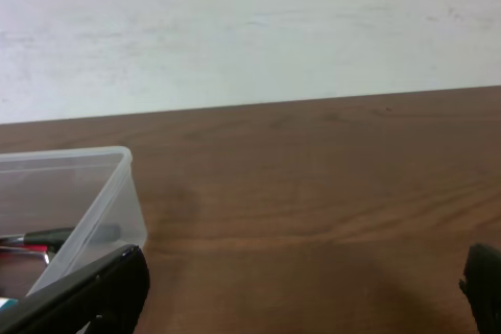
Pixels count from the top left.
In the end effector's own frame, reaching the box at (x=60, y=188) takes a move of 230 mm to the left, 96 mm down and 202 mm forward.
